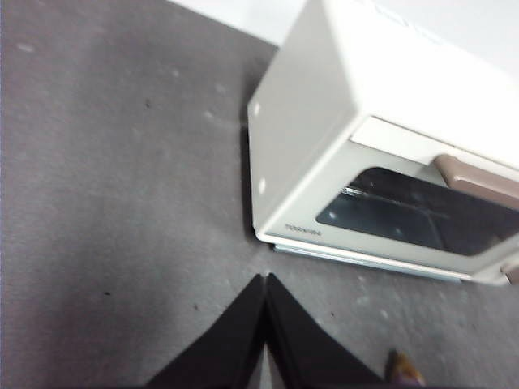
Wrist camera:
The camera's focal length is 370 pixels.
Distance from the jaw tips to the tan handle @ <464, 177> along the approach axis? 15.1cm.
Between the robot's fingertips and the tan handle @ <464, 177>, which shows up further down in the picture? The robot's fingertips.
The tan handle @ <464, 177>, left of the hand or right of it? Right.
